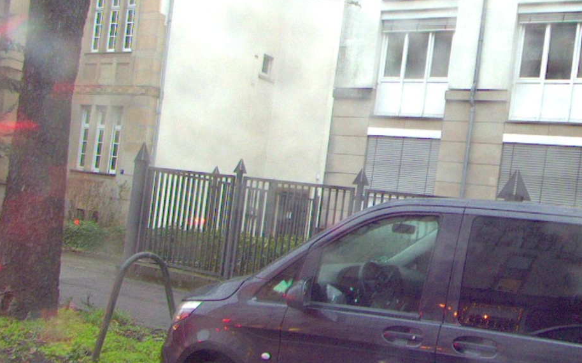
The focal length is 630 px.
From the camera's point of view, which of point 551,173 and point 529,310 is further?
point 551,173

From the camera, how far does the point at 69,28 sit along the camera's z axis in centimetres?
739

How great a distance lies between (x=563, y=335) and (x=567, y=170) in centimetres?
1159

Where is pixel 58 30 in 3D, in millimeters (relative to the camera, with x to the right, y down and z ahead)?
(-2328, -1485, 7324)

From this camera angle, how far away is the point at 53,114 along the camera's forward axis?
283 inches

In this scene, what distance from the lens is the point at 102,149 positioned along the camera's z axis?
23.5 meters

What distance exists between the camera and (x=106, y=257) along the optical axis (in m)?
18.1

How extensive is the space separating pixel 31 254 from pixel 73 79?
1834mm

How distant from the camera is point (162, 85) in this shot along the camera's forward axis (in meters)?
22.4

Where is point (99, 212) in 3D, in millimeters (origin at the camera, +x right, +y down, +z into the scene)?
(-6058, 1020, 22121)

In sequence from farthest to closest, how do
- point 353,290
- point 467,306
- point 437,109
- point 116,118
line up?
point 116,118 > point 437,109 > point 353,290 > point 467,306

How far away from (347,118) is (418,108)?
6.62 feet

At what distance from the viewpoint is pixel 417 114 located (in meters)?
16.0

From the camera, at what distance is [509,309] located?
2933mm

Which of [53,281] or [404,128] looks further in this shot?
[404,128]

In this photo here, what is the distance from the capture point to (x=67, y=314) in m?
7.64

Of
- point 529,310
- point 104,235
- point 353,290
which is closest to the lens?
point 529,310

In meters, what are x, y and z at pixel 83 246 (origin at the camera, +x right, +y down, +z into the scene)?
(-5.44, 1.73, 18.30)

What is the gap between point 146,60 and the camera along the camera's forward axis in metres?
22.4

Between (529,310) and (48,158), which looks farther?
(48,158)

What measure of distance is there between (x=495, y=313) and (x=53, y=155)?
546cm

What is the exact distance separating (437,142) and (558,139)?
3.08m

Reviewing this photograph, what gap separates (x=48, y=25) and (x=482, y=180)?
32.9 ft
